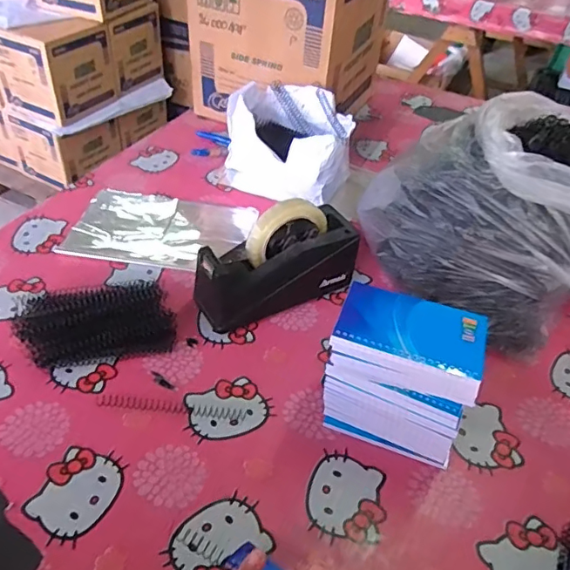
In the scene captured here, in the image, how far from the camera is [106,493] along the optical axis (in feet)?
1.59

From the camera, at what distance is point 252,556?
36.9 cm

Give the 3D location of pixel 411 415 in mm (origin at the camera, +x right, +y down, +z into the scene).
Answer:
(123, 127, 500)

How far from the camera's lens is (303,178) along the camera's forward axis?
2.705ft

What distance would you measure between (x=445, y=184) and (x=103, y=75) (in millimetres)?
1972

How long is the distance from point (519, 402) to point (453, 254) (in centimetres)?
18.7

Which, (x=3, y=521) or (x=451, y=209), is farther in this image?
(x=451, y=209)

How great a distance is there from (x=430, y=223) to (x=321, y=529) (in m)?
0.37

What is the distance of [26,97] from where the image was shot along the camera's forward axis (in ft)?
6.69

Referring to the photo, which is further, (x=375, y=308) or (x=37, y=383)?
(x=37, y=383)

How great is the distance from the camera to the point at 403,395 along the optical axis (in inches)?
19.48

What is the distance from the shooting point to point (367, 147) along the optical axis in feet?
3.31

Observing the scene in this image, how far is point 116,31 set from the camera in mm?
2156

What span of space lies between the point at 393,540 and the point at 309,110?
68.6cm

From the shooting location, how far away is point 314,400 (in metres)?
0.58

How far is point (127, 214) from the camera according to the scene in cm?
80.7

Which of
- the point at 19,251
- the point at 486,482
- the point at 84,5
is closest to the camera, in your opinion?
the point at 486,482

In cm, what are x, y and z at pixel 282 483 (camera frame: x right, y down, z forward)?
(-0.2, 19.5, 50.3)

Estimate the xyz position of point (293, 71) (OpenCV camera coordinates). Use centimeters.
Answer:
(1.5, -37.8, 91.7)

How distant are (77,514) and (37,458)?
0.249 ft

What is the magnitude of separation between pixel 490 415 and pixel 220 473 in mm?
306

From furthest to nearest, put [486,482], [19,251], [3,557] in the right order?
[19,251] > [486,482] > [3,557]

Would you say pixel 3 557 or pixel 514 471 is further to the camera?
pixel 514 471
